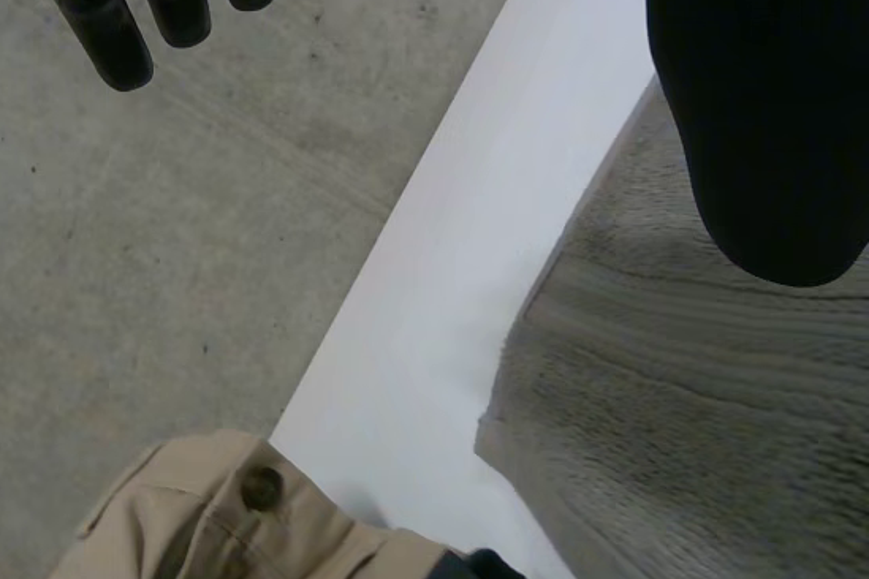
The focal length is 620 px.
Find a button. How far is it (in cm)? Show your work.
Position in the image: (263, 486)
Edge pixels: (261, 465), (261, 511)
Span in pixels = 511 - 465 = 46 px
Actual span ≈ 1.9 cm
Depth = focal length × actual span / span in pixels = 620 × 1.9 / 46 = 25.6 cm
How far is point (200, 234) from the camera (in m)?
0.607
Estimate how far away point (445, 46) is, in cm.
68.1
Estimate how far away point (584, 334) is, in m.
0.261
